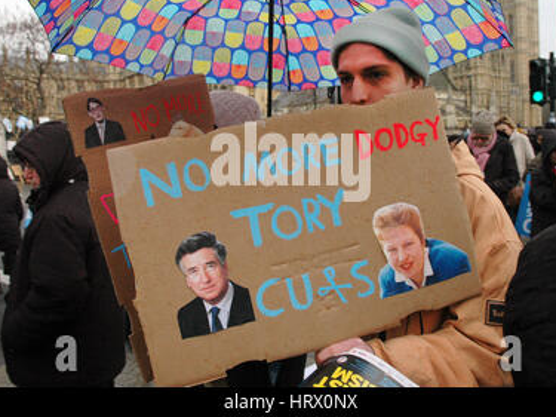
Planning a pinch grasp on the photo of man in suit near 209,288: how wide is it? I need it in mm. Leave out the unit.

148

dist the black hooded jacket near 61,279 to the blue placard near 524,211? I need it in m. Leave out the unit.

3.474

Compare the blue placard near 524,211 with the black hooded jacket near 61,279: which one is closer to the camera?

black hooded jacket

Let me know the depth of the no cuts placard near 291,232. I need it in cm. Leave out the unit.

148.3

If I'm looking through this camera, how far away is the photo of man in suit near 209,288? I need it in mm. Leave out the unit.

1438

